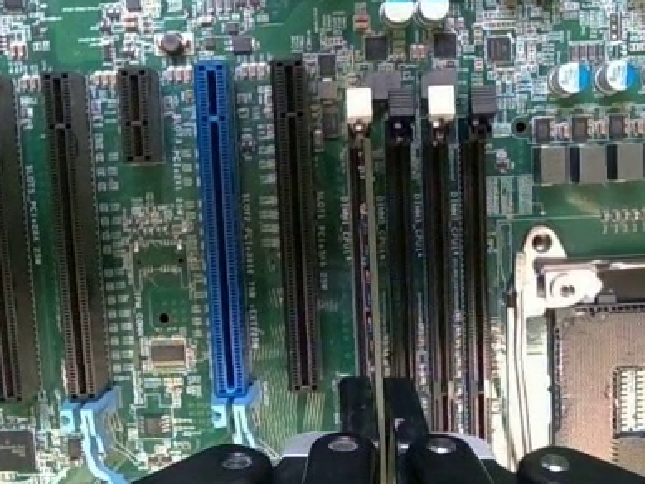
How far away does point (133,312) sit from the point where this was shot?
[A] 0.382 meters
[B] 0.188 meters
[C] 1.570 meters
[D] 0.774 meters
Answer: B
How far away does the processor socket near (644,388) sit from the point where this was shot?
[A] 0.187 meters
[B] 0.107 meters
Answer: A
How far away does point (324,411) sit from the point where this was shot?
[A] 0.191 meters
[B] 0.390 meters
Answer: A
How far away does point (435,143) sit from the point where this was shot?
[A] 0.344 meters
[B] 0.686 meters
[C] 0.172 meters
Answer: C
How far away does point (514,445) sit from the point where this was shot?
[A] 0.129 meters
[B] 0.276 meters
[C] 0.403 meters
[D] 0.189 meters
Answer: D
